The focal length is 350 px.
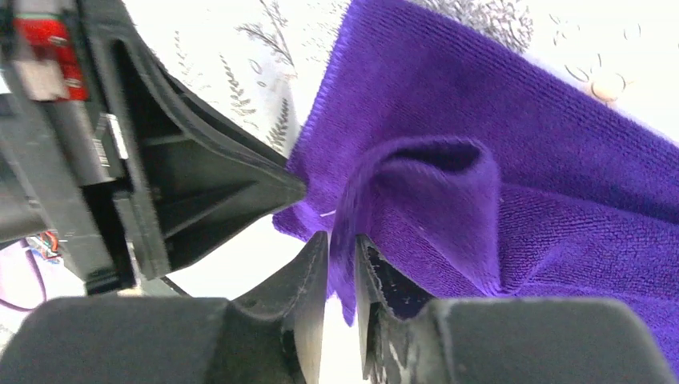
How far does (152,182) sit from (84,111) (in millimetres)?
41

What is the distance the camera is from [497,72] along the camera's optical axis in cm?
13.1

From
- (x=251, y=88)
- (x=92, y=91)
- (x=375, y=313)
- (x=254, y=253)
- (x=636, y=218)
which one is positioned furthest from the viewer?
(x=254, y=253)

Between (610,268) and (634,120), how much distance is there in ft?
0.188

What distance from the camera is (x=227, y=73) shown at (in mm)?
186

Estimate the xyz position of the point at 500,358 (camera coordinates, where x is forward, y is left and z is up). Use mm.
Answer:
(30, -14, -14)

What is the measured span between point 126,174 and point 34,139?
0.092ft

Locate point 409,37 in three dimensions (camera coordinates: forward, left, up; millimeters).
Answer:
(134, -26, 62)

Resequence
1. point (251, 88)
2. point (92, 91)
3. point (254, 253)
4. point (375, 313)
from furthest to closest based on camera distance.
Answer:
point (254, 253) > point (251, 88) > point (92, 91) > point (375, 313)

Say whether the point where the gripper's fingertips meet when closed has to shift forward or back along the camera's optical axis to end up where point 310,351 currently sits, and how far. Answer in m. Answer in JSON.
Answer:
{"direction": "back", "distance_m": 0.076}

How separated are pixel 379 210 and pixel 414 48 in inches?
2.93

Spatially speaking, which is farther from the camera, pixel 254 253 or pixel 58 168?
pixel 254 253

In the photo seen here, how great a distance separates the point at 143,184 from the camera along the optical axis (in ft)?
0.368

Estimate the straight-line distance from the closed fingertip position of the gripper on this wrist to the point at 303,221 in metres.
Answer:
0.061

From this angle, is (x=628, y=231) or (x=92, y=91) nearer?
(x=92, y=91)

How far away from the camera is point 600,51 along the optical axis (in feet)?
0.398

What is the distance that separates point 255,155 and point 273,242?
0.103 m

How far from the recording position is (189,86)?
20.0cm

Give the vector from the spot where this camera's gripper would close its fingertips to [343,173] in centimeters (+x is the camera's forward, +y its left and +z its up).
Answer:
(3.0, -0.1, 2.9)

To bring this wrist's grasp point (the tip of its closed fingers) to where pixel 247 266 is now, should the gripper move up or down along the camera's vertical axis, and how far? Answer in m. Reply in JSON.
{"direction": "down", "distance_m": 0.037}

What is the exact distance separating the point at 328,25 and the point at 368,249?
3.99 inches

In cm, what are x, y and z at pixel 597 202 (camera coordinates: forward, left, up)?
(13.7, -10.2, -0.3)

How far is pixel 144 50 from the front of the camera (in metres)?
0.090

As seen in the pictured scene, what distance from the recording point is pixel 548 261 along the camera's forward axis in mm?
140

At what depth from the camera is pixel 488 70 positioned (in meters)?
0.131

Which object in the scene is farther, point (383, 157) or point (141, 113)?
point (383, 157)

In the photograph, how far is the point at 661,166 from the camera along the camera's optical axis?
125 mm
